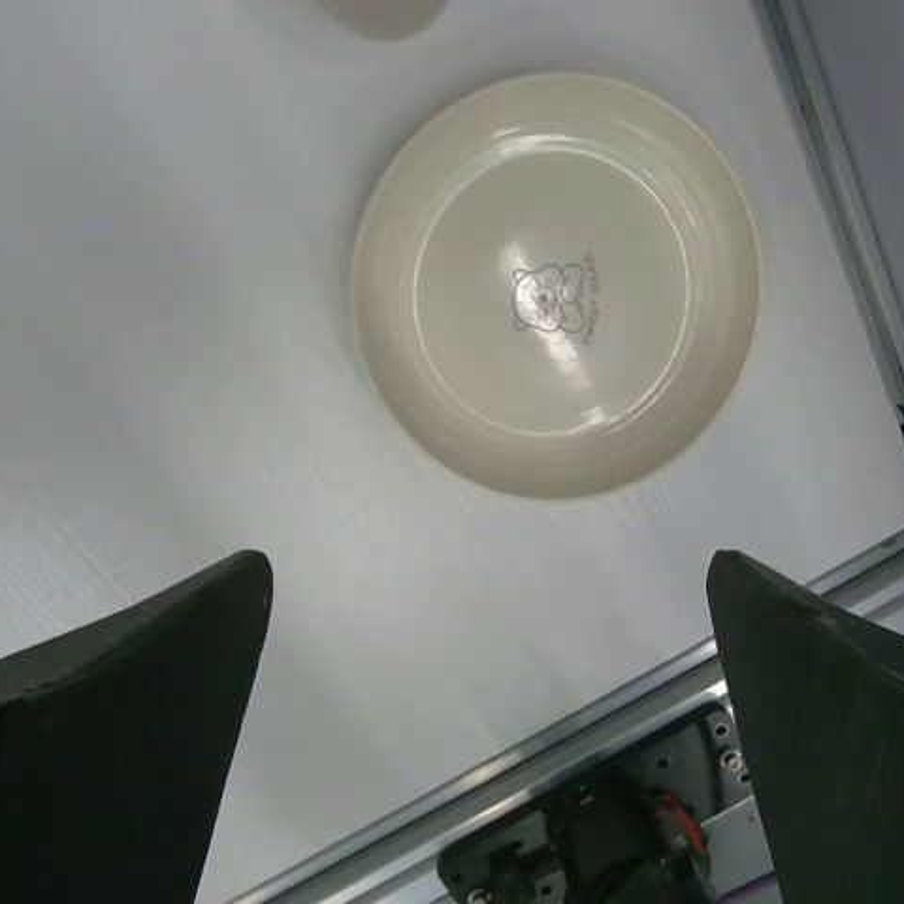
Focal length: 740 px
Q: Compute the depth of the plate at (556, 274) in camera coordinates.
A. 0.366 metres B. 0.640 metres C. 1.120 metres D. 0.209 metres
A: A
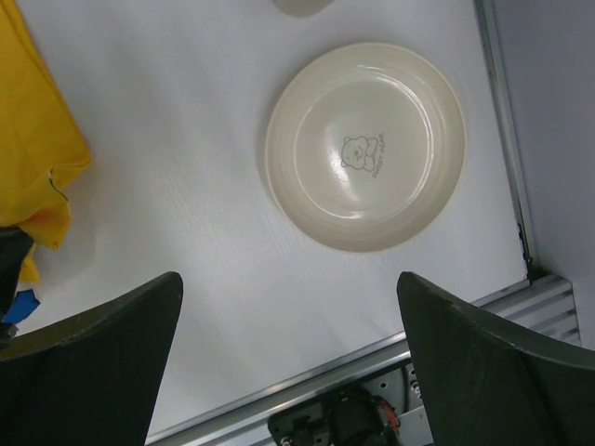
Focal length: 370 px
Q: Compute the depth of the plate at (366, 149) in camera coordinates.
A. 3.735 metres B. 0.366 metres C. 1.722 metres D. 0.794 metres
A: B
